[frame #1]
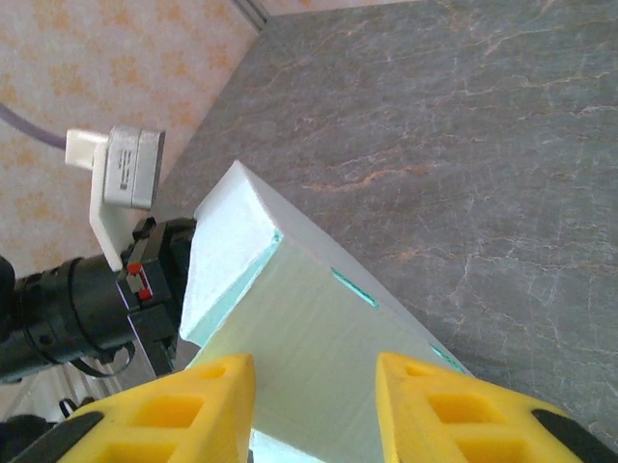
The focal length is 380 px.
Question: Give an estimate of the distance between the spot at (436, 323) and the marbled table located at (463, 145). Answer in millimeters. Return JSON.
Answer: {"estimate_mm": 189}

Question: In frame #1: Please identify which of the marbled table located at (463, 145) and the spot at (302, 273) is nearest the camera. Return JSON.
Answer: {"estimate": "spot at (302, 273)"}

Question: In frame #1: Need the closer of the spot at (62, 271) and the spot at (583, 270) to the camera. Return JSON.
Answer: {"estimate": "spot at (62, 271)"}

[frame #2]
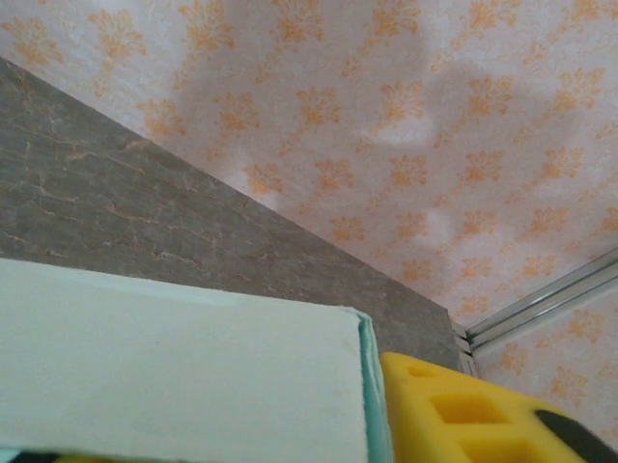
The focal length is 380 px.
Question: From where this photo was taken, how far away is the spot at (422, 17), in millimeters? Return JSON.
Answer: {"estimate_mm": 370}

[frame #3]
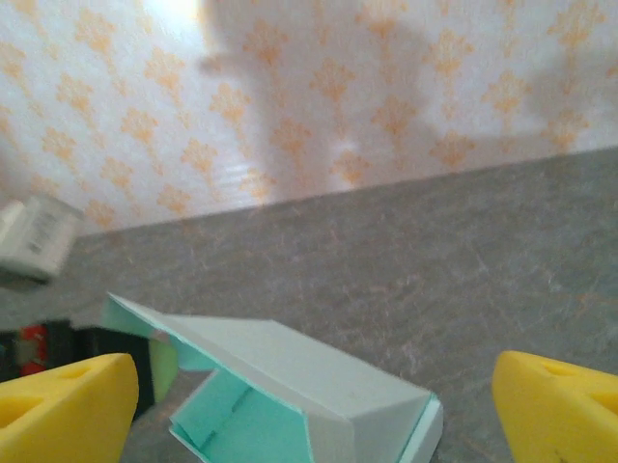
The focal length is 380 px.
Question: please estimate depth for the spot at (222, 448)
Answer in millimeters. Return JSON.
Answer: {"estimate_mm": 262}

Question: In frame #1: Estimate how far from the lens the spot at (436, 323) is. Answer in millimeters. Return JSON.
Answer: {"estimate_mm": 337}

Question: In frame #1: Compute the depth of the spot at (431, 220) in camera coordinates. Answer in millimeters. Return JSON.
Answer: {"estimate_mm": 383}

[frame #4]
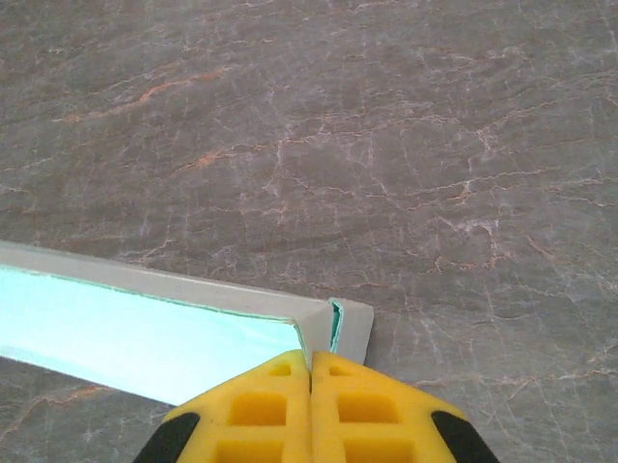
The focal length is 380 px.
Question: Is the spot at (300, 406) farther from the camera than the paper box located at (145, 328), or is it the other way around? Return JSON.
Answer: {"estimate": "paper box located at (145, 328)"}

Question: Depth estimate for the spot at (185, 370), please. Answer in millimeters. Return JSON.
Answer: {"estimate_mm": 119}

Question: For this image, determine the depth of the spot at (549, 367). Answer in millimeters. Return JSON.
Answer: {"estimate_mm": 191}

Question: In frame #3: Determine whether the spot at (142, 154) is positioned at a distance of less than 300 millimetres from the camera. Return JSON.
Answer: {"estimate": false}

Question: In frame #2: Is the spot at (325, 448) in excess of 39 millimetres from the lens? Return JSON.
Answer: {"estimate": true}

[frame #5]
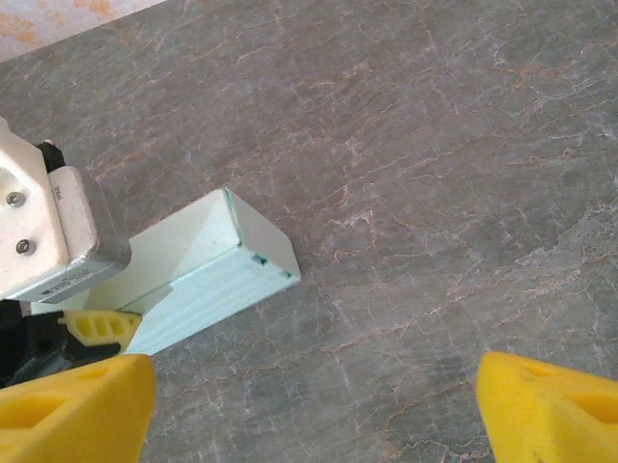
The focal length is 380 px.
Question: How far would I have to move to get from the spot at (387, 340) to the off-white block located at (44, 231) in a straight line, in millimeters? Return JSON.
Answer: {"estimate_mm": 213}

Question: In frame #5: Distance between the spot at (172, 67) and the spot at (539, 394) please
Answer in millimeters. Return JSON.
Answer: {"estimate_mm": 496}

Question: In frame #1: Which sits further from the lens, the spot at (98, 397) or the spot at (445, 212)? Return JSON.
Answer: {"estimate": "spot at (98, 397)"}

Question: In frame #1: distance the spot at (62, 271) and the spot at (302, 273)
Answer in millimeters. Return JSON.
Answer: {"estimate_mm": 182}

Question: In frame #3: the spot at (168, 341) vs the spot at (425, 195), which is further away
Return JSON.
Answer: {"estimate": "spot at (425, 195)"}

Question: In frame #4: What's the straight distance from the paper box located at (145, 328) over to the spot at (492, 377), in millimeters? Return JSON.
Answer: {"estimate_mm": 170}

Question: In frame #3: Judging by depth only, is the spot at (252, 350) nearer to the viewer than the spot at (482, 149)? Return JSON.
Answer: {"estimate": true}

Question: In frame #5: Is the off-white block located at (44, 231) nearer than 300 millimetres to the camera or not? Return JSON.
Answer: {"estimate": true}

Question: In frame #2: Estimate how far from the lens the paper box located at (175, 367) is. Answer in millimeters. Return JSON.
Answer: {"estimate_mm": 66}

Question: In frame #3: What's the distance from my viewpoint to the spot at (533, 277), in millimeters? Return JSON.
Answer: {"estimate_mm": 342}

